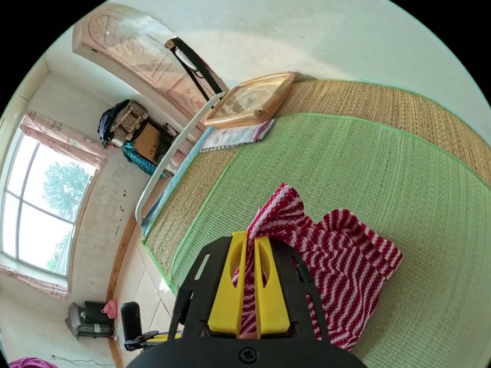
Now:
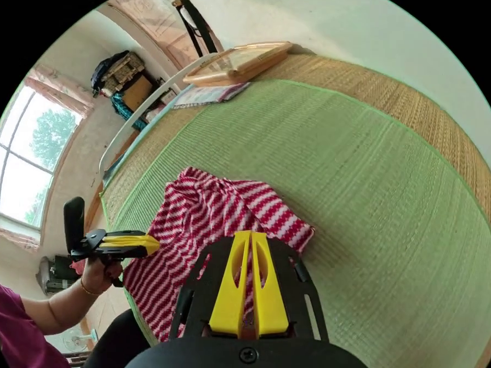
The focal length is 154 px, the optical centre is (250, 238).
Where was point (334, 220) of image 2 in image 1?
[388, 229]
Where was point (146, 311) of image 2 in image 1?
hidden
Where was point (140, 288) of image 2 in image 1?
hidden
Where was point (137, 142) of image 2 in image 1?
[173, 188]
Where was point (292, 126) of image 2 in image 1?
[332, 158]
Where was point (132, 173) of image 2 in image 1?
[179, 218]
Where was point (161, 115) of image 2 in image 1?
[191, 160]
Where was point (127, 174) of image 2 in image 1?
[173, 219]
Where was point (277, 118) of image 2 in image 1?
[317, 152]
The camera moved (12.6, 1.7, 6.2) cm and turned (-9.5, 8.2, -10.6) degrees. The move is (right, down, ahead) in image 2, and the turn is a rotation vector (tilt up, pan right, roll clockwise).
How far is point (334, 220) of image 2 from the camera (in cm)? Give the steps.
Same point in image 1: (388, 229)
Lens distortion: too large to triangulate
Depth: about 23.5 cm
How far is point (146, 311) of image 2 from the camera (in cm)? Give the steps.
Same point in image 1: hidden, so can't triangulate
Depth: about 30.2 cm
